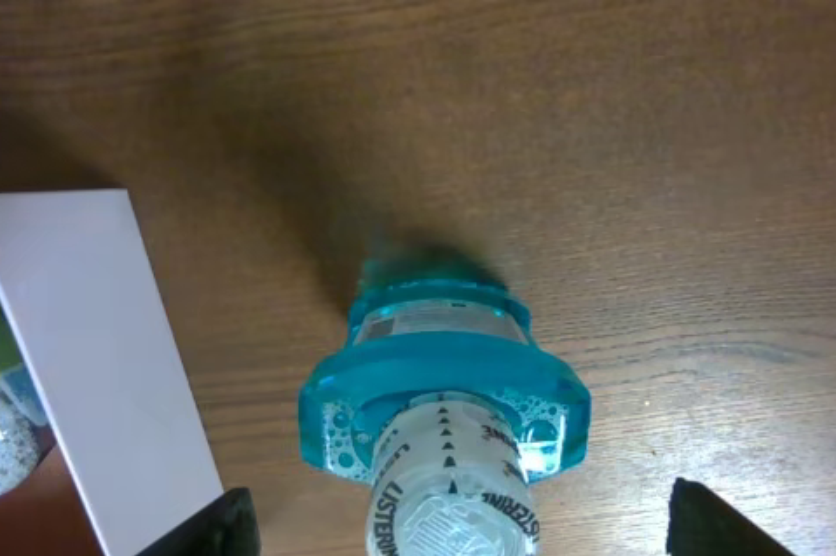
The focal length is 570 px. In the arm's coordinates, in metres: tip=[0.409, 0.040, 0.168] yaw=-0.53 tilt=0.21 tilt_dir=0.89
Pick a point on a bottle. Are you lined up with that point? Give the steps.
Bottle: pixel (442, 408)
Where the gripper would land: (441, 512)
Offset right in the image ≈ 0.000 m
Offset up in the image ≈ 0.009 m
Image right, in the arm's axes = (cos(yaw), sin(yaw)) = (cos(-0.53), sin(-0.53)) = (0.863, -0.506)
Image up, in the arm's axes = (-sin(yaw), cos(yaw)) = (0.506, 0.863)
Move = offset right * image right + offset up * image up = 0.000 * (0.863, -0.506) + 0.009 * (0.506, 0.863) = (0.005, 0.008) m
Goal = tip + move = (0.409, 0.040) + (0.005, 0.008) = (0.414, 0.048) m
Distance to move = sqrt(0.005^2 + 0.008^2) = 0.009 m
Lined up (within 0.02 m)? 0.009 < 0.02, so yes
